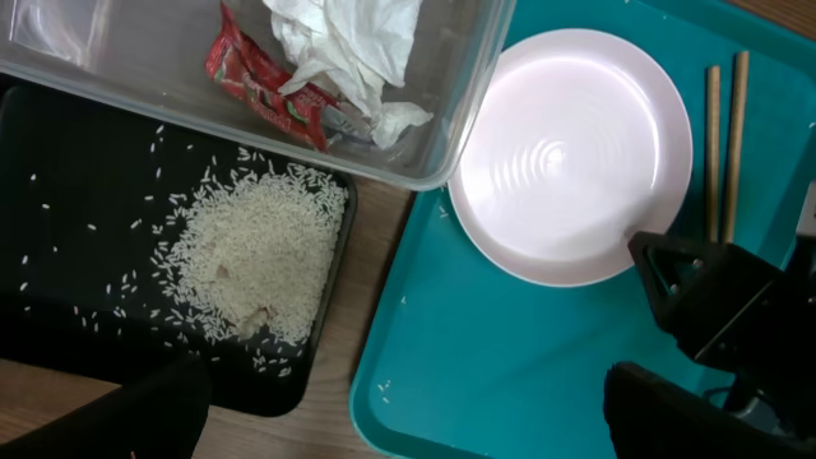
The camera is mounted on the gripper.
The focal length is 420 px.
Q: What's the planar correction from the current tool axis to the red wrapper @ (x=242, y=69)? I need it in centimeters.
A: left: 10, then up: 5
Q: what's the in-plane offset to the white napkin @ (x=344, y=37) from the tool tip's line
I need it in centimeters.
A: left: 4, then up: 7
Q: Quick check: fingertips to the teal tray @ (x=494, y=349), along the approach axis, how far? I need it in centimeters.
A: 19
Q: Give the horizontal offset in the image from the fingertips to the plate @ (x=570, y=179). I need it in centimeters.
A: right: 12
Q: fingertips to the red wrapper @ (x=242, y=69), forward component along the approach axis only? I need it in centimeters.
A: 20
Q: how far do I still have to push forward to be even with the plate @ (x=570, y=179)
I need it in centimeters.
A: 24
Q: Which way should the end effector shift to line up with the teal tray @ (x=494, y=349), left or right?
A: right
Q: What's the lateral misalignment of the black tray @ (x=78, y=142) relative to the jaws? I need it in centimeters.
A: left: 24
